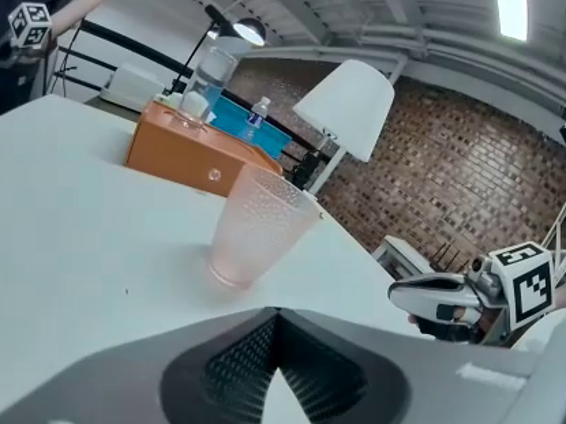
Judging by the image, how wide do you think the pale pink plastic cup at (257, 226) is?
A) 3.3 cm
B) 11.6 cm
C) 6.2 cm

C)

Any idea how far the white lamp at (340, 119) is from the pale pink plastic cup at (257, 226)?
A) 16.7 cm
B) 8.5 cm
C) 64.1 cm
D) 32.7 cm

D)

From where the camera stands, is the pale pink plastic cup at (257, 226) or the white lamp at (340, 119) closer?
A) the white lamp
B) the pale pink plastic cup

B)

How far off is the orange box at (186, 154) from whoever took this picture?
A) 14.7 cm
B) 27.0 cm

B)

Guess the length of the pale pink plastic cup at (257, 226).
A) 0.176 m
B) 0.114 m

B)

